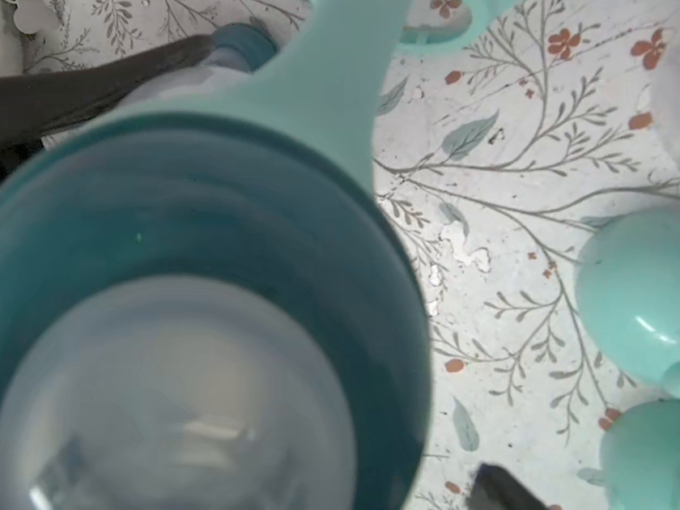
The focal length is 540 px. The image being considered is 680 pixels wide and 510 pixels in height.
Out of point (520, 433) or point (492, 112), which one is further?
point (520, 433)

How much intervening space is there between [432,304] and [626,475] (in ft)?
0.354

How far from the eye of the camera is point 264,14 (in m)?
0.320

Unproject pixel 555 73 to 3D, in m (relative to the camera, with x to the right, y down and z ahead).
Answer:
(0.100, -0.083, 0.281)

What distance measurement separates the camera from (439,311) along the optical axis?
329mm

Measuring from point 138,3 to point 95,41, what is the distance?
1.93 inches

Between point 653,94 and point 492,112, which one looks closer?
point 653,94

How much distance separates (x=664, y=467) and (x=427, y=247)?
132 millimetres

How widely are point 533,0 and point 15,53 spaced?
0.359 metres

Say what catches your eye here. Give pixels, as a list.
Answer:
- clear nipple (172,456)
- dark teal collar (180,218)

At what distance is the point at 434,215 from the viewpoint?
1.040 ft

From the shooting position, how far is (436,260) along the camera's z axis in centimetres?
32.3

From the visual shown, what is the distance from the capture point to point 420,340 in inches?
2.60

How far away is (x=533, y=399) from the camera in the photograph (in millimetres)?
324

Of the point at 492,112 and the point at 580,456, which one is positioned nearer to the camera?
the point at 492,112

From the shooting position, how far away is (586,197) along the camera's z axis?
29.1cm

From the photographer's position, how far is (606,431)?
1.034 feet

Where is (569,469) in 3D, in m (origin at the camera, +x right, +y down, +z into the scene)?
(0.114, 0.102, 0.327)
